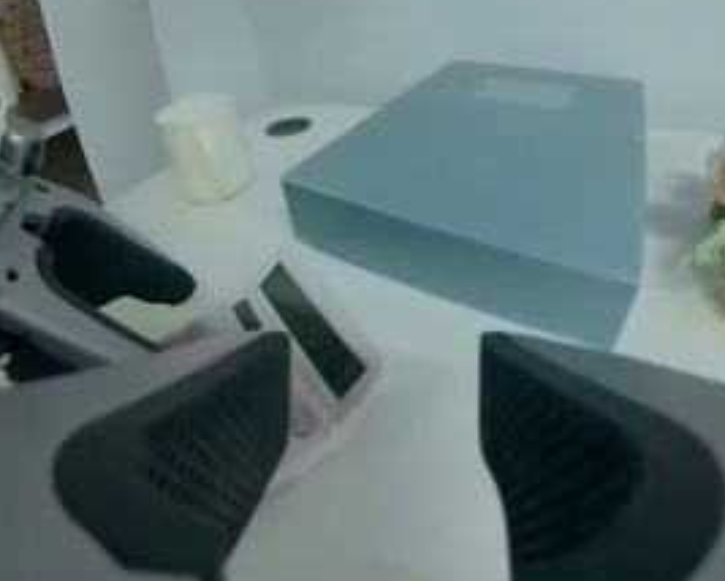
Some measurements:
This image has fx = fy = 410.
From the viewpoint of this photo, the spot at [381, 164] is 30 cm away.
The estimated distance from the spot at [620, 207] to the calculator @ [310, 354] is 20 cm.
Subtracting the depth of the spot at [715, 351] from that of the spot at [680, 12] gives 11 cm.
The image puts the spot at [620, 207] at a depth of 23 cm.
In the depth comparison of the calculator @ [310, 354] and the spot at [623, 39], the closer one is the calculator @ [310, 354].
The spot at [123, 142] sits 67 cm from the camera.
